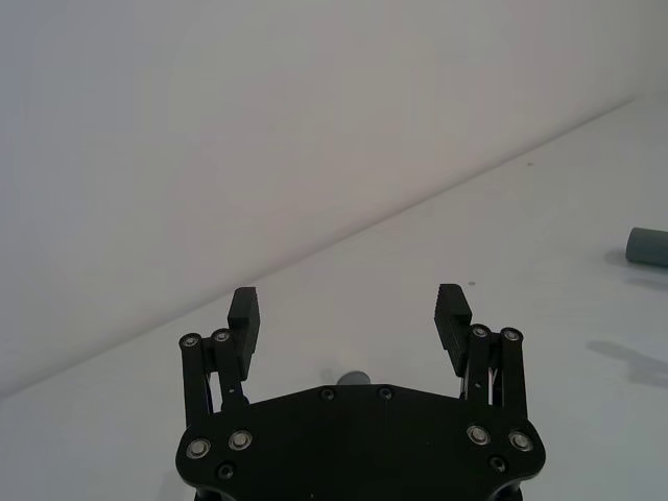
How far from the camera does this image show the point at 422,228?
44.9 cm

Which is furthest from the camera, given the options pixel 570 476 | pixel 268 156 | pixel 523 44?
pixel 523 44

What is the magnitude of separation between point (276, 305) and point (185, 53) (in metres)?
0.21

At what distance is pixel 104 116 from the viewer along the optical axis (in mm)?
288

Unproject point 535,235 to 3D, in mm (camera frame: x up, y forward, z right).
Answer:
(17, 412, 205)

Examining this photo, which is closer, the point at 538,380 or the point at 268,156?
the point at 538,380

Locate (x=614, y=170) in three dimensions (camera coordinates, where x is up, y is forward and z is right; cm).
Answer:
(10.4, 51.7, 35.8)

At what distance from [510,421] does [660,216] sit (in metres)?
0.43

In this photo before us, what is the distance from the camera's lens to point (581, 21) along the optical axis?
0.55m

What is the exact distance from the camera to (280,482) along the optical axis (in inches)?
3.48

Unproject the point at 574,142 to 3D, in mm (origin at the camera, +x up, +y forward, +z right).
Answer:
(165, 610, 362)

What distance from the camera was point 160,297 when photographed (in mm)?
363

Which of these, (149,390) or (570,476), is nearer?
(570,476)

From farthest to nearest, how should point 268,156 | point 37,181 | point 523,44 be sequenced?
point 523,44 → point 268,156 → point 37,181

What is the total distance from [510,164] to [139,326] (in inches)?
19.90

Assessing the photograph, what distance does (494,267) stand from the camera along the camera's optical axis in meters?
0.37

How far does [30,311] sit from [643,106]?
912mm

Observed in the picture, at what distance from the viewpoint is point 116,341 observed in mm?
354

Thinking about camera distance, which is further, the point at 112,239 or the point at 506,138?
the point at 506,138

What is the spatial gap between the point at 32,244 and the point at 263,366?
0.19 metres

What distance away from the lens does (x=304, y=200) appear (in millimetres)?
416

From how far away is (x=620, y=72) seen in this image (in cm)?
64.2

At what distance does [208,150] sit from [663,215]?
45.0cm
